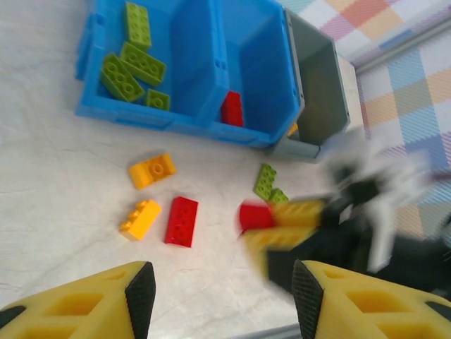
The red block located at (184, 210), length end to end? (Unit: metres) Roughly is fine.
Roughly 0.06 metres
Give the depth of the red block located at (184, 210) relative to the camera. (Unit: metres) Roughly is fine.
Roughly 0.38 metres
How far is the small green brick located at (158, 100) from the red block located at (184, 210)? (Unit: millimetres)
Roughly 156 millimetres
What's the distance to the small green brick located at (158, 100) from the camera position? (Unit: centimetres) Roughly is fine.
Roughly 39 centimetres
